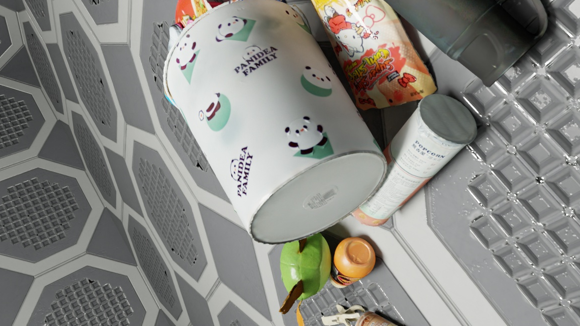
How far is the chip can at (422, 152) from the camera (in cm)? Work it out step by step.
Edge pixels: (352, 213), (467, 107)
Real span across the view ≈ 20.0 cm
Apparent span = √((467 − 352)² + (213 − 107)²) = 156 px
Focal length ≈ 460 px
Distance = focal length × real span / apparent span = 460 × 20.0 / 156 = 59.0 cm
